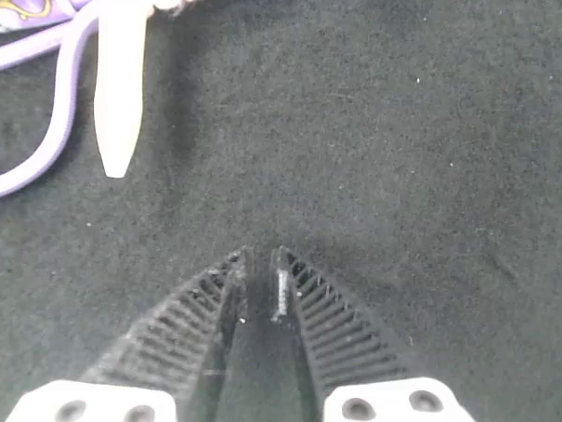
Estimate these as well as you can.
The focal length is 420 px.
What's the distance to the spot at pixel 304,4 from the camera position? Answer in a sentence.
The range from the camera to the spot at pixel 304,4 is 15.4 centimeters.
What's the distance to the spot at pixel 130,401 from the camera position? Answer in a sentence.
The range from the camera to the spot at pixel 130,401 is 7.2 centimeters.
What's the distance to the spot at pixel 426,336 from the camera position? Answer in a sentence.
The range from the camera to the spot at pixel 426,336 is 15.2 centimeters.
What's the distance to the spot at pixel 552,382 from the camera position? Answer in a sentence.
The range from the camera to the spot at pixel 552,382 is 15.7 centimeters.
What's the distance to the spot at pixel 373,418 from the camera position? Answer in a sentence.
The range from the camera to the spot at pixel 373,418 is 7.3 centimeters.
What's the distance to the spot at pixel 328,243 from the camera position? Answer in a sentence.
The range from the camera to the spot at pixel 328,243 is 15.0 centimeters.
